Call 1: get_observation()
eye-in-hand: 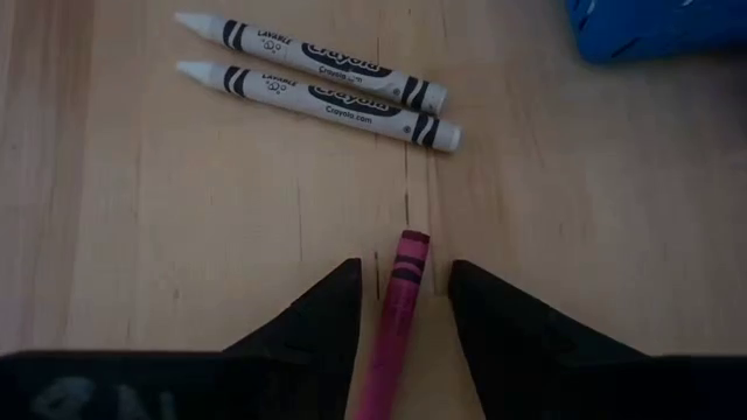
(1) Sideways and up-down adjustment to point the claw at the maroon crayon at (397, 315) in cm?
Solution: 0.5cm to the left, 0.1cm down.
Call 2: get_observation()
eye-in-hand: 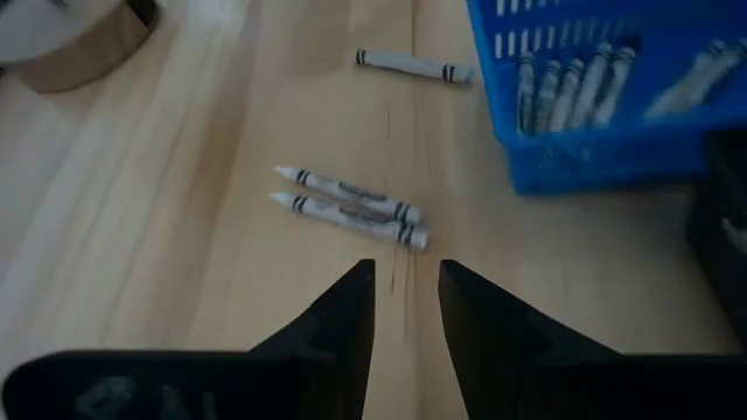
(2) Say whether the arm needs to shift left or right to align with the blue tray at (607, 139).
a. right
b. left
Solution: a.
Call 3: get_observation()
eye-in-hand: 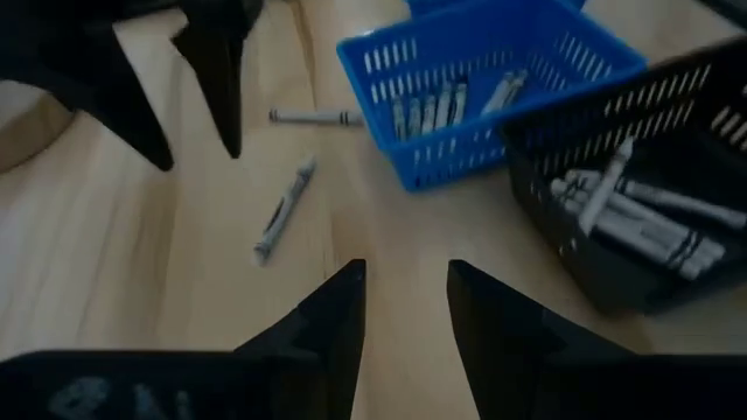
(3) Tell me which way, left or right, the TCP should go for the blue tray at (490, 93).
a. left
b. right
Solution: b.
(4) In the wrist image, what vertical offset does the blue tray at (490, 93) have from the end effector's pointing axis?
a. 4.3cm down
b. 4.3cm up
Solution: b.
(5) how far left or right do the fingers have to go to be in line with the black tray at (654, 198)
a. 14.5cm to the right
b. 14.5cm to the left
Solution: a.
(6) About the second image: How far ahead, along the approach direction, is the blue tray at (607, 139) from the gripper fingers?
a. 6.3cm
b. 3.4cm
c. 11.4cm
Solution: b.
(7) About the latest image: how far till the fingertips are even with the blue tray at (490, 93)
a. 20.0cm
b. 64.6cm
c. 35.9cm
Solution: a.
